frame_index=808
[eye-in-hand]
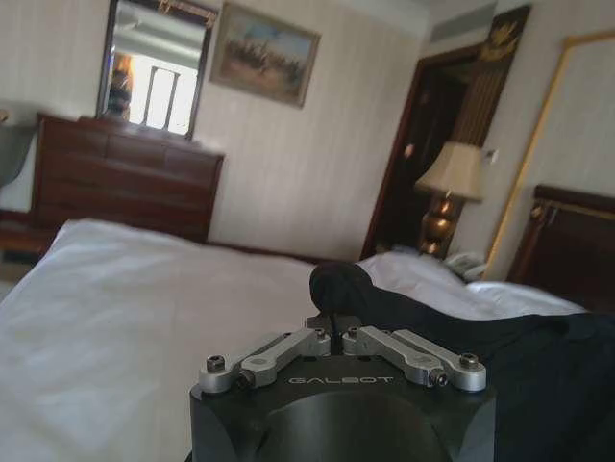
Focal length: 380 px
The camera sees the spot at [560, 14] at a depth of 2.13 m.
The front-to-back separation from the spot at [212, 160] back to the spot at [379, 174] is 0.94 m.
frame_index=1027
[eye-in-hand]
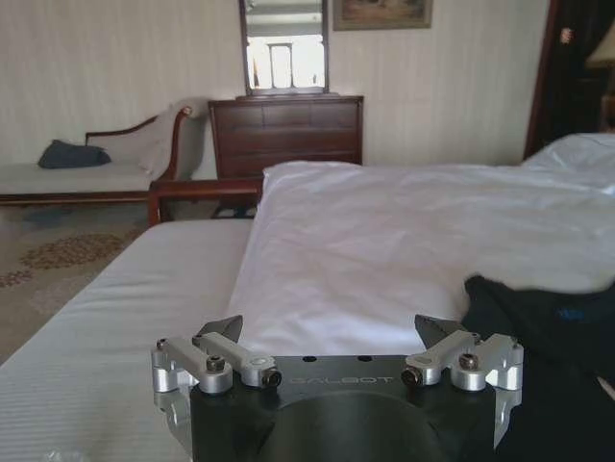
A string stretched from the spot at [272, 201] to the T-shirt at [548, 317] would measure 0.79 m.
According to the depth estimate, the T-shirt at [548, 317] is 0.48 m from the camera.
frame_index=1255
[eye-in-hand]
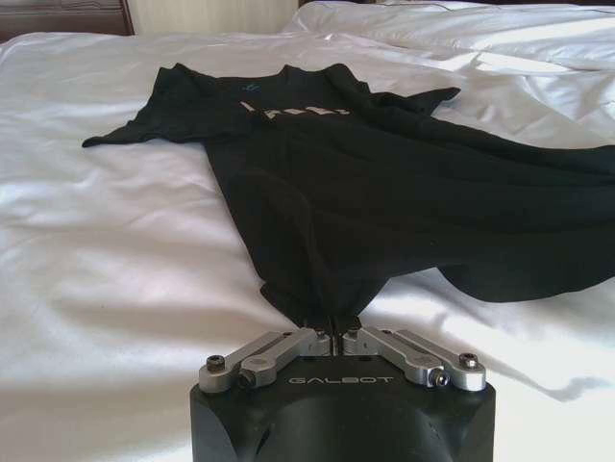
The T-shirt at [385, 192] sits 0.34 m from the camera.
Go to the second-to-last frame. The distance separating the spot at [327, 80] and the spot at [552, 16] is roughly 1.84 m.
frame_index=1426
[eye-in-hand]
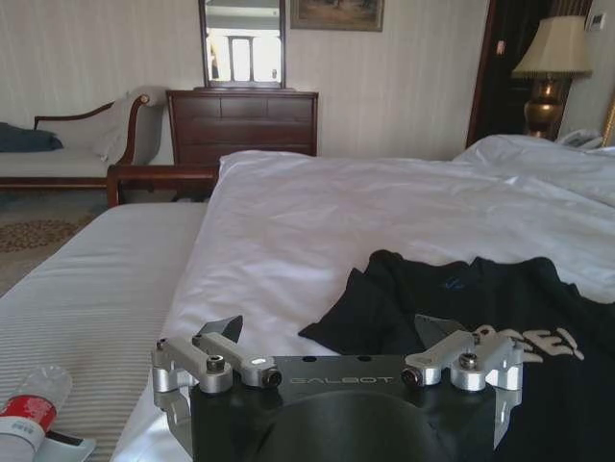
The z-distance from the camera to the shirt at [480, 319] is 0.50 m.
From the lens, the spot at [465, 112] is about 3.61 m away.
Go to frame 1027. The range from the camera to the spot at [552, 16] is 2.98 m.
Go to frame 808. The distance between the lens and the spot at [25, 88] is 2.63 m.
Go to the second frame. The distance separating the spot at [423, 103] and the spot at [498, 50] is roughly 0.73 m.
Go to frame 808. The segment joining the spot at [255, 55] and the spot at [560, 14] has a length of 2.06 m.
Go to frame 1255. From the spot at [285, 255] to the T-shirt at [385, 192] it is 0.13 m.
